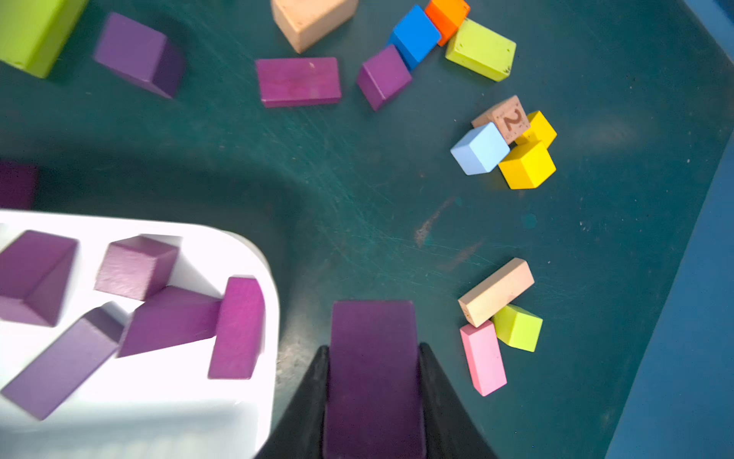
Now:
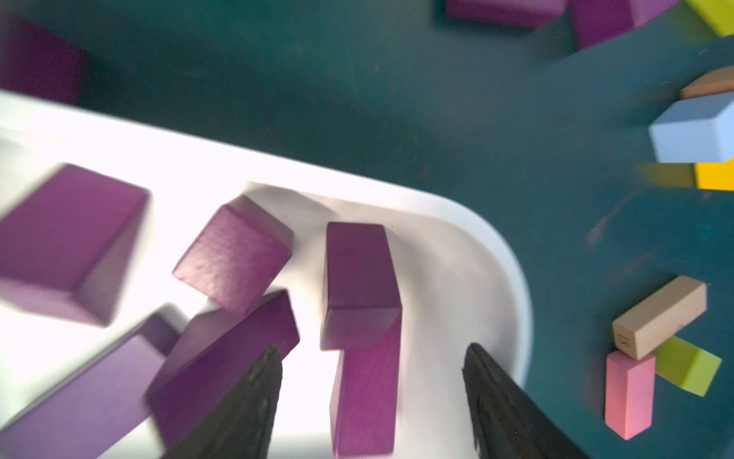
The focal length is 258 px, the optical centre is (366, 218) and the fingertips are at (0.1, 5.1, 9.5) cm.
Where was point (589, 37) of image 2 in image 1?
[375, 104]
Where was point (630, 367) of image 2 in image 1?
[471, 333]
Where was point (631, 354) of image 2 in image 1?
[473, 323]
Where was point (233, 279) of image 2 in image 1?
[130, 282]
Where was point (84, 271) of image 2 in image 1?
[32, 287]
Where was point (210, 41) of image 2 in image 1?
[112, 148]
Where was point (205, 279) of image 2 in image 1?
[112, 286]
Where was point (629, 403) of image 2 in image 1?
[478, 364]
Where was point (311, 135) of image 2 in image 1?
[182, 194]
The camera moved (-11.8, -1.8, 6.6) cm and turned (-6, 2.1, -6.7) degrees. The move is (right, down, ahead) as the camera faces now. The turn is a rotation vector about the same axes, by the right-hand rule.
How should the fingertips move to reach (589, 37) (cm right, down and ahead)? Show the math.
Same point in image 1: (375, 104)
Lens distortion: small
Corrected for the turn = (375, 104) rotated by (6, -2.1, 6.7) degrees = (381, 72)
Parallax in x = 381 - 589 = -208 px
Pixels from centre = 381 - 366 = 15 px
Depth = (focal length * move right - pixels from centre * move ahead) / parallax = (258 * (-11.8) - 15 * 6.6) / (-208) = (-3044.4 - 99) / (-208) = -3143.4 / (-208) = 15.1 cm
Right of the camera ≈ 13.1 cm
Down from the camera ≈ -9.9 cm
From the fingertips = (right, down, depth) - fingertips = (13.1, -9.9, 15.1) - (0.1, 5.1, 9.5) = (13.0, -15.0, 5.6) cm
Between the fingers? no
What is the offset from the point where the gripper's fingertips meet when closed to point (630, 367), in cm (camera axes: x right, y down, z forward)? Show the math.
Same point in image 1: (471, 333)
Lens distortion: small
Corrected for the turn = (471, 333) rotated by (6, -2.1, 6.7) degrees = (444, 311)
Parallax in x = 444 - 630 = -186 px
Pixels from centre = 444 - 366 = 78 px
Depth = (focal length * move right - pixels from centre * move ahead) / parallax = (258 * (-11.8) - 78 * 6.6) / (-186) = (-3044.4 - 514.8) / (-186) = -3559.2 / (-186) = 19.1 cm
Right of the camera ≈ 19.6 cm
Down from the camera ≈ 10.3 cm
From the fingertips = (right, down, depth) - fingertips = (19.6, 10.3, 19.1) - (0.1, 5.1, 9.5) = (19.5, 5.2, 9.6) cm
Between the fingers? no
